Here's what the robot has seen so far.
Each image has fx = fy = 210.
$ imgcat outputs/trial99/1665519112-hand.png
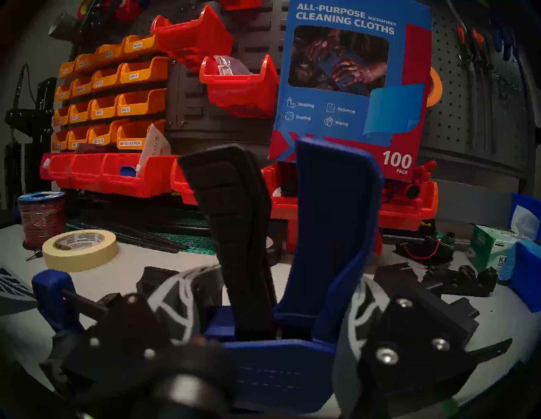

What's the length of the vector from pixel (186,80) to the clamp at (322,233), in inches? 21.3
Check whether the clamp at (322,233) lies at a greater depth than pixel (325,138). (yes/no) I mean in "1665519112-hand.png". No.
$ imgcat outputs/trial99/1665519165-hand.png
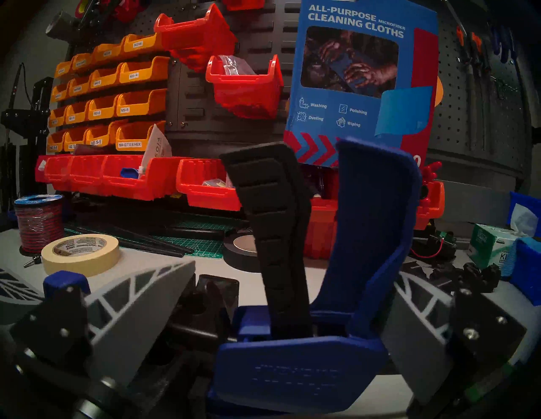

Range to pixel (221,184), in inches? 15.0
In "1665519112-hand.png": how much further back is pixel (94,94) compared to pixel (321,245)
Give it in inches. 15.3
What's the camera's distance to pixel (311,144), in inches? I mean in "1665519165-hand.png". 9.6
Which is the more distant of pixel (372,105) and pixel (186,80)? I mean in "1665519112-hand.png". pixel (186,80)
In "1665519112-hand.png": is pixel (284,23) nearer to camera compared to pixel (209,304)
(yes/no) No.
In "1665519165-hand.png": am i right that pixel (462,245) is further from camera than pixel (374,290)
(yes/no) Yes.
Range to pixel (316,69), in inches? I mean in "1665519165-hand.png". 8.7
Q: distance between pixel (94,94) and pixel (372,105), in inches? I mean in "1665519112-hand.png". 26.2
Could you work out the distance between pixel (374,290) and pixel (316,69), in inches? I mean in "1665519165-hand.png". 9.6
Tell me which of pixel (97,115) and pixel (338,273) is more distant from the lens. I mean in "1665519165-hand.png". pixel (97,115)
